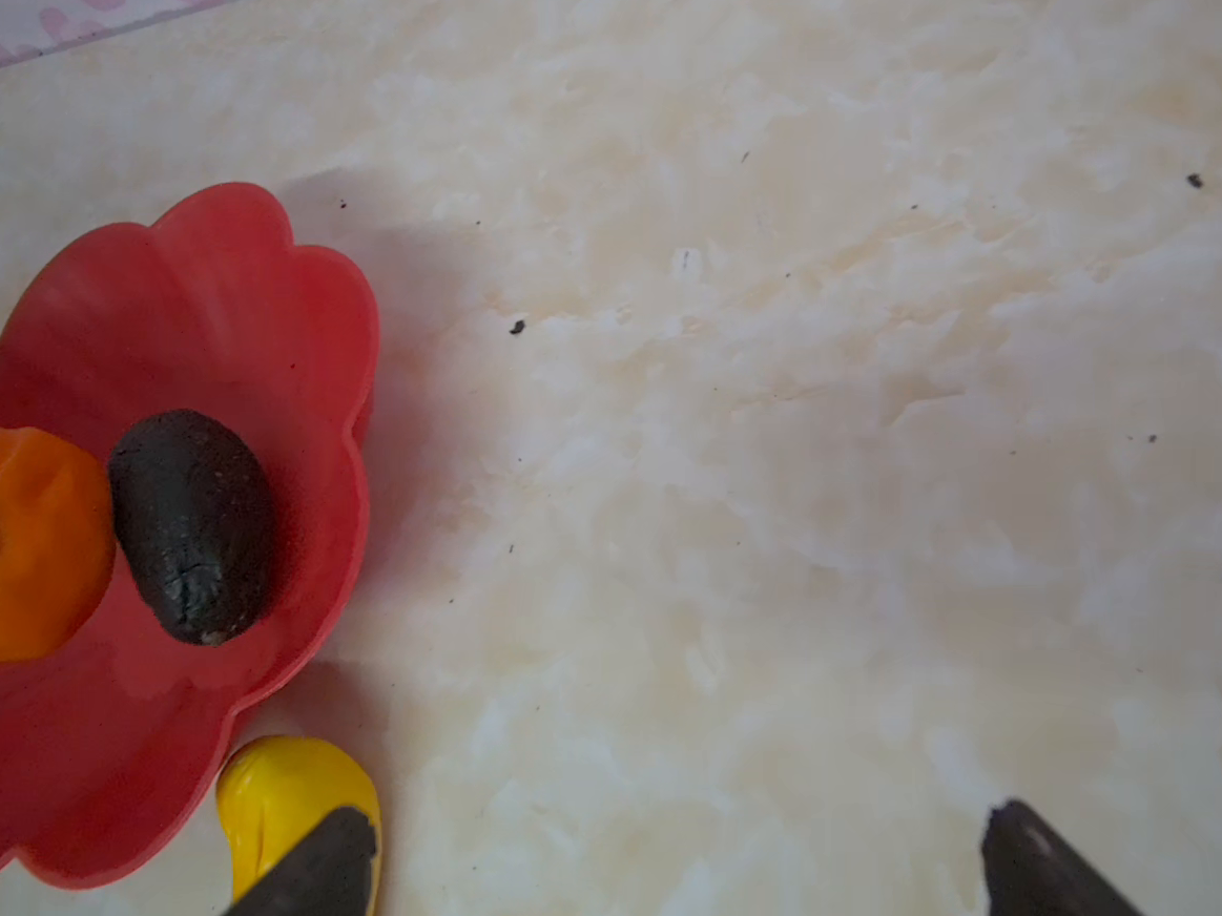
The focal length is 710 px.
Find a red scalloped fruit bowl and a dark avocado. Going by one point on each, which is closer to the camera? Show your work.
Red scalloped fruit bowl: at (191, 302), depth ≈ 32.0 cm
Dark avocado: at (197, 525), depth ≈ 25.7 cm
Compare the depths: 25.7 < 32.0
Closer: dark avocado
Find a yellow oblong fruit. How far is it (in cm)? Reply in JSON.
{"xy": [291, 783], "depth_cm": 21.7}
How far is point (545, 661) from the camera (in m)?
0.245
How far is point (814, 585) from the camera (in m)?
0.226
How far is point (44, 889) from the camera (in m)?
0.277
